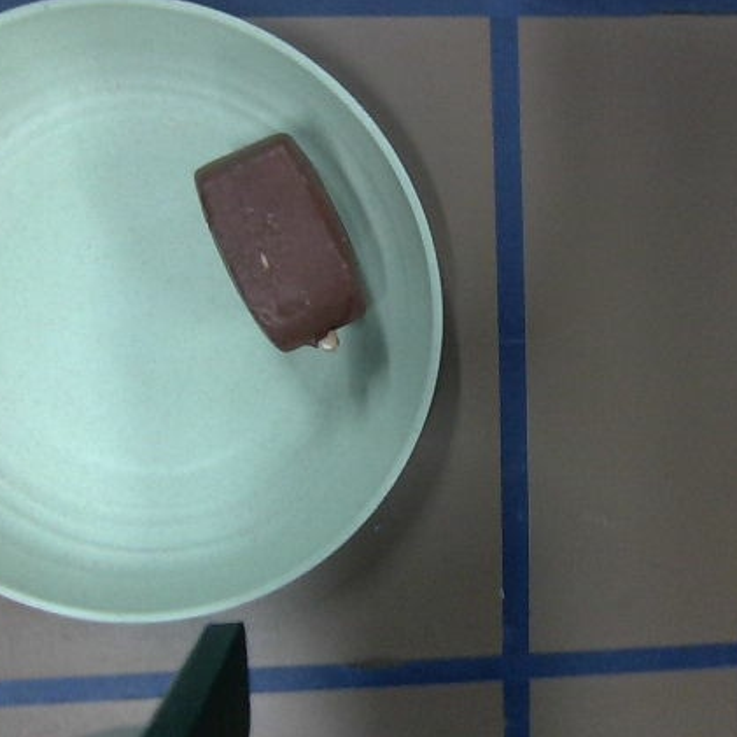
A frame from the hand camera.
Relative to the dark reddish-brown bun, does the gripper go away from or toward it when sliding slightly right in the camera's view?

away from

Laying a cloth over one half of the frame, right or left, which half leaves the part of the plate at x=37, y=435 uncovered?

right

